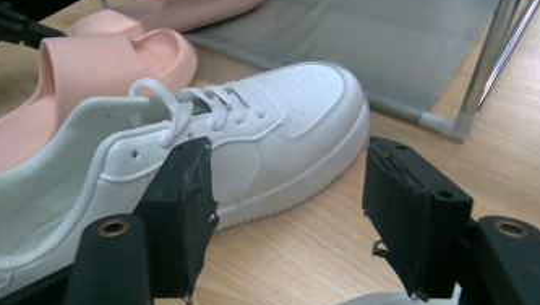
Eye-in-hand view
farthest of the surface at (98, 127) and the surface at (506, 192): The surface at (506, 192)
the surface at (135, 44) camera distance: 367 millimetres
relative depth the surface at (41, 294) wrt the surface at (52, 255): -107 millimetres
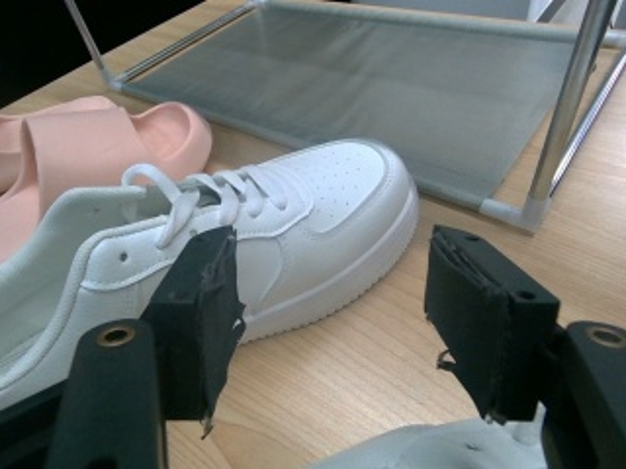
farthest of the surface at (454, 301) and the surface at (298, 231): The surface at (298, 231)
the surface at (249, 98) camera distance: 430 millimetres
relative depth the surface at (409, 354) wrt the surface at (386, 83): -184 millimetres
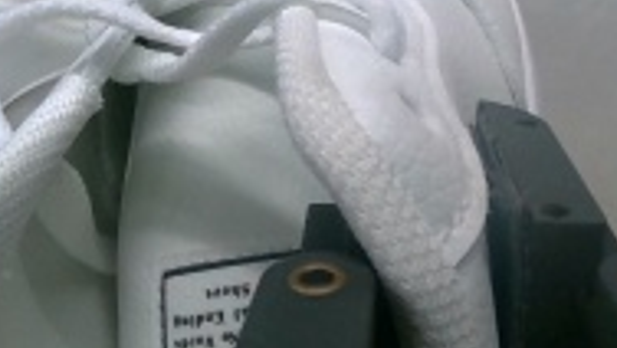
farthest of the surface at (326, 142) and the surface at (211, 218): The surface at (211, 218)
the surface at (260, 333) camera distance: 65 millimetres
